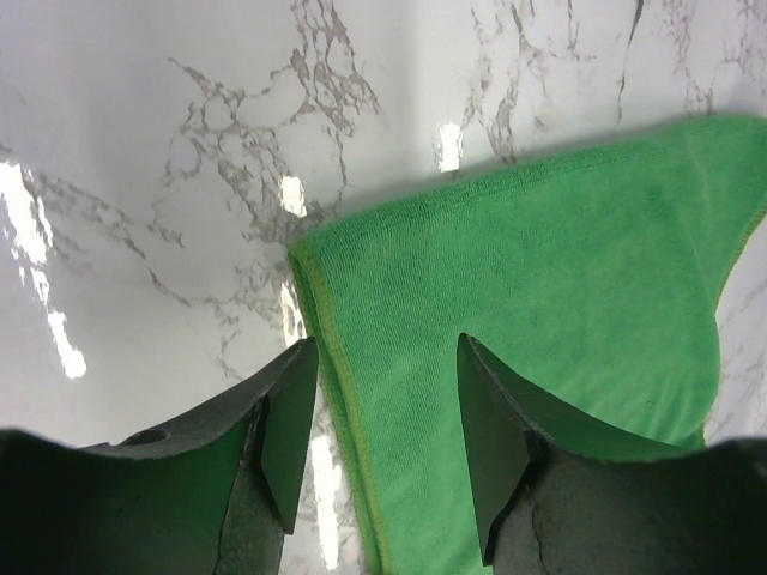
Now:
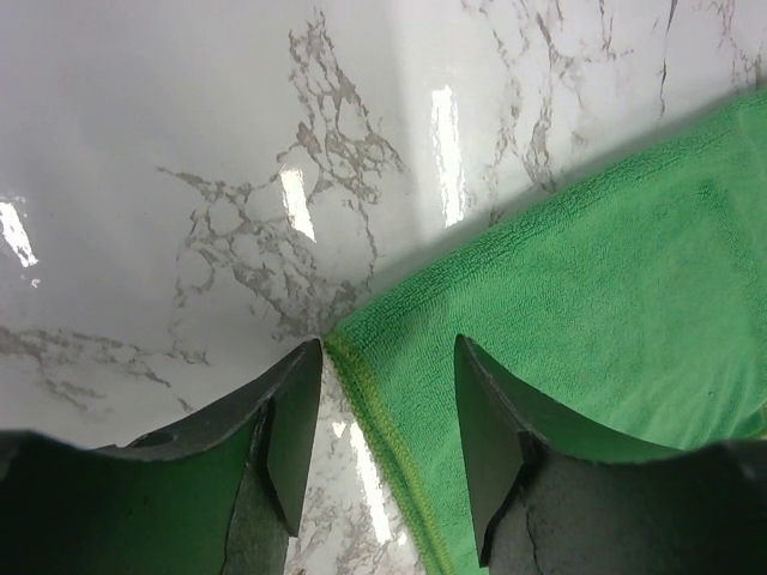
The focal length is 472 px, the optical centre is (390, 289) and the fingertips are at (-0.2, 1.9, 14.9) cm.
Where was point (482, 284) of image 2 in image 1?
[436, 227]
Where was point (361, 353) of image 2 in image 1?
[318, 259]
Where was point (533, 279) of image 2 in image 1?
[485, 238]
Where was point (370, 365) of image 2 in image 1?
[325, 273]
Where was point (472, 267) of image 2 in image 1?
[428, 208]
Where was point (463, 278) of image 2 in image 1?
[418, 216]
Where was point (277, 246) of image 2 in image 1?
[259, 152]
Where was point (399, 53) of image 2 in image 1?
[388, 10]
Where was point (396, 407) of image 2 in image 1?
[344, 327]
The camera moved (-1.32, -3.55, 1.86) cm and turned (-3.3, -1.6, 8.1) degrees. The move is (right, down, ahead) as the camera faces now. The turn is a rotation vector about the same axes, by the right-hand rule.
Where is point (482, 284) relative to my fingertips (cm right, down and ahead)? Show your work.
Same point in image 1: (436, 227)
Lens distortion: small
Without the rotation = (436, 227) rotated by (3.3, 1.6, -8.1) degrees = (439, 192)
Disparity in y = 192 - 284 = -92 px
Pixels from centre = 192 - 289 = -97 px
Depth = (focal length * move down - pixels from centre * move ahead) / disparity = (472 * (-3.55) - (-97) * 1.86) / (-92) = (-1675.6 - (-180.42)) / (-92) = -1495.18 / (-92) = 16.3 cm
Right of the camera = (x - centre x) * depth / focal length = (482 - 390) * 16.3 / 472 = 3.2 cm
Down from the camera = (y - centre y) * depth / focal length = (284 - 289) * 16.3 / 472 = -0.2 cm
From the fingertips = (right, down, depth) - fingertips = (3.2, -0.2, 16.3) - (-0.2, 1.9, 14.9) = (3.4, -2.1, 1.4) cm
Between the fingers? no
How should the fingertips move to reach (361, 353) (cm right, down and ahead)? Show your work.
Same point in image 1: (318, 259)
Lens distortion: small
Without the rotation = (318, 259) rotated by (3.3, 1.6, -8.1) degrees = (326, 241)
Disparity in y = 241 - 353 = -112 px
Pixels from centre = 241 - 289 = -48 px
Depth = (focal length * move down - pixels from centre * move ahead) / disparity = (472 * (-3.55) - (-48) * 1.86) / (-112) = (-1675.6 - (-89.28)) / (-112) = -1586.32 / (-112) = 14.2 cm
Right of the camera = (x - centre x) * depth / focal length = (361 - 390) * 14.2 / 472 = -0.9 cm
Down from the camera = (y - centre y) * depth / focal length = (353 - 289) * 14.2 / 472 = 1.9 cm
From the fingertips = (right, down, depth) - fingertips = (-0.9, 1.9, 14.2) - (-0.2, 1.9, 14.9) = (-0.7, 0.0, -0.7) cm
Between the fingers? yes
